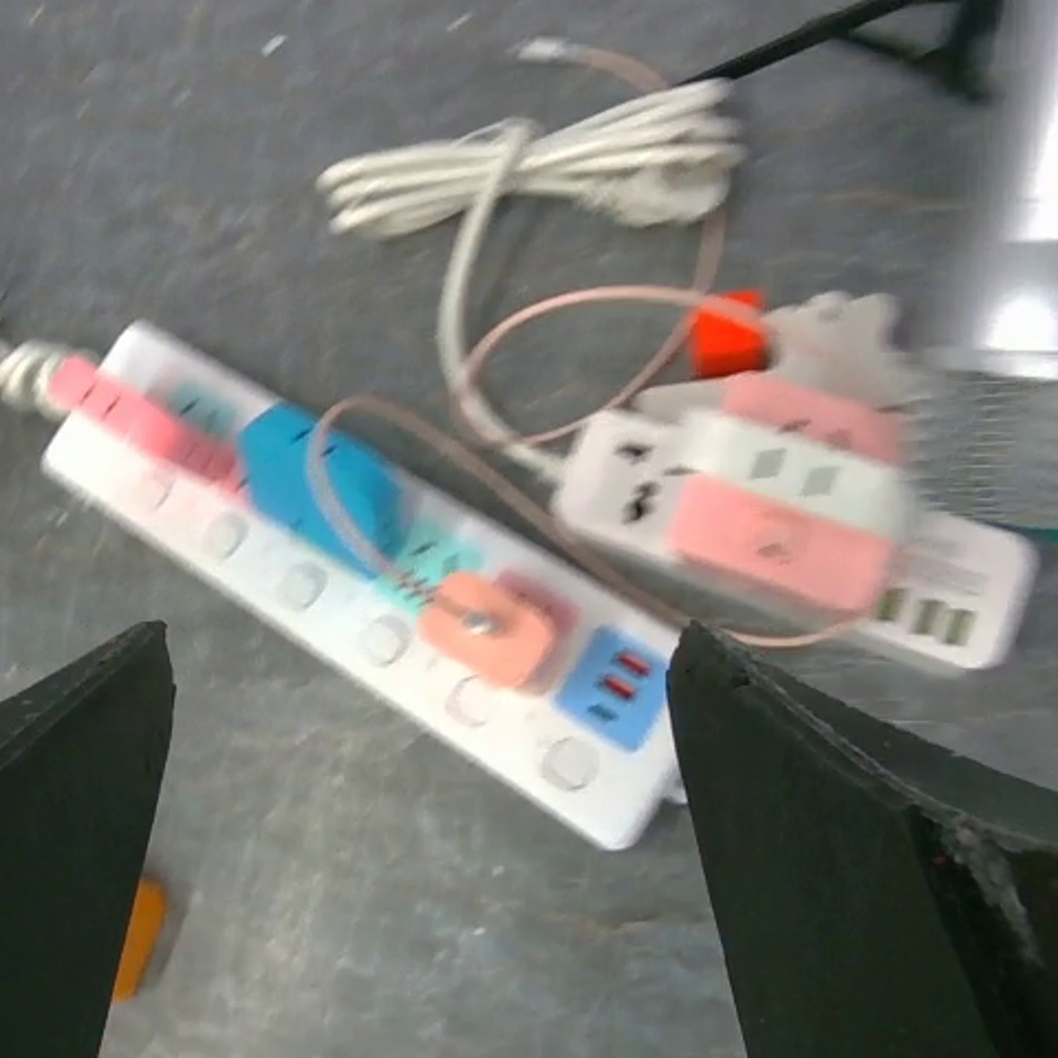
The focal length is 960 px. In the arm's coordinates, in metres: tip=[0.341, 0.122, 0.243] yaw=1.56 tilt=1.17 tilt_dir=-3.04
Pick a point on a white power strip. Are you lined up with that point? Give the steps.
White power strip: at (574, 748)
Going straight down, the gripper lands at: (570, 725)
Offset right in the picture ≈ 0.001 m
Offset up in the picture ≈ -0.008 m
Picture right, in the arm's axes = (cos(yaw), sin(yaw)) = (cos(1.56), sin(1.56)) = (0.011, 1.000)
Picture up, in the arm's axes = (-sin(yaw), cos(yaw)) = (-1.000, 0.011)
Move = offset right × picture right + offset up × picture up = 0.001 × (0.011, 1.000) + (-0.008) × (-1.000, 0.011) = (0.008, 0.001) m
New position = tip + move = (0.341, 0.122) + (0.008, 0.001) = (0.349, 0.123) m
Length of the move = √(0.008² + 0.001²) = 0.008 m
Lined up (within 0.02 m)? 0.008 < 0.02, so yes
